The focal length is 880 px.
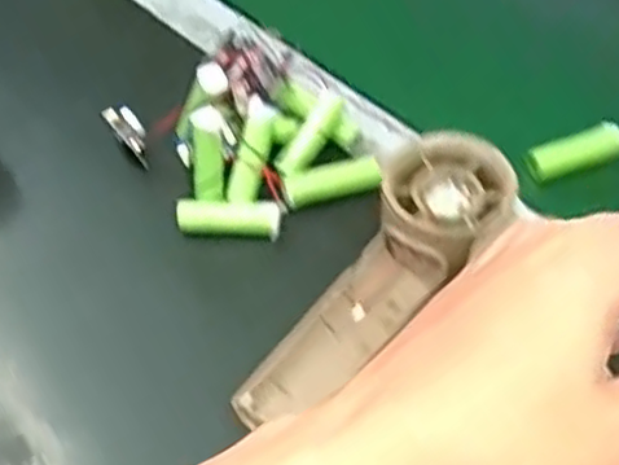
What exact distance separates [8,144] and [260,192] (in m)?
0.334

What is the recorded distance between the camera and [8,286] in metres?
0.811

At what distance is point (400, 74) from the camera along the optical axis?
1.142 meters

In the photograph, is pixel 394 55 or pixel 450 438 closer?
pixel 450 438

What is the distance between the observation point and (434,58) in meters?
1.140

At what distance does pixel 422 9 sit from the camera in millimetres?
1089

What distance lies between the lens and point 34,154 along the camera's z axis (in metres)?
0.716

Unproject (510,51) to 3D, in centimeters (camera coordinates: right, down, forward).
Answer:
(26.6, -24.0, 118.6)

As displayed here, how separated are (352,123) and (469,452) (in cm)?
28.3

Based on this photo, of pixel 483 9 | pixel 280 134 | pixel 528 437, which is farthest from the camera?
pixel 483 9

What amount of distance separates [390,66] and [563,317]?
94.4cm

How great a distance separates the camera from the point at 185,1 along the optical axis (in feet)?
1.852

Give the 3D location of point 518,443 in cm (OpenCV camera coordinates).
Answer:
(5.0, 5.0, 20.9)

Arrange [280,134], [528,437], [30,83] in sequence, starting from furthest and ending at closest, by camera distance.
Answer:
[30,83] > [280,134] > [528,437]

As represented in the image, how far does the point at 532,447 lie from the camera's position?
209 millimetres

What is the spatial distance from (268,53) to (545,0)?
0.807m

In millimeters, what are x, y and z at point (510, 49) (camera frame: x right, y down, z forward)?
(266, -241, 1184)

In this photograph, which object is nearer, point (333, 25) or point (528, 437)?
point (528, 437)

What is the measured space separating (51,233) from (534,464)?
0.643 metres

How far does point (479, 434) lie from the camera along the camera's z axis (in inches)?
8.23

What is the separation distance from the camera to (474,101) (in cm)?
119.9

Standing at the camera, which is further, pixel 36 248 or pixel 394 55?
pixel 394 55

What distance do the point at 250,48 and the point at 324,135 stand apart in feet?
0.193
